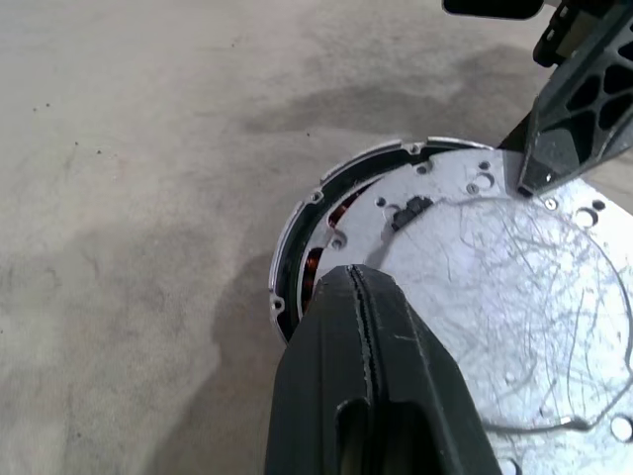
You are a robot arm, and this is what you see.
Q: Camera-to-point column 278, row 56 range? A rough figure will do.
A: I'd estimate 9 inches.
Q: In the actual world, point column 476, row 157 is how far from point column 186, row 274? A rough figure will do.
A: That's roughly 4 inches.
Q: closest to cam between point column 491, row 277 and point column 186, row 274?
A: Point column 491, row 277 is in front.
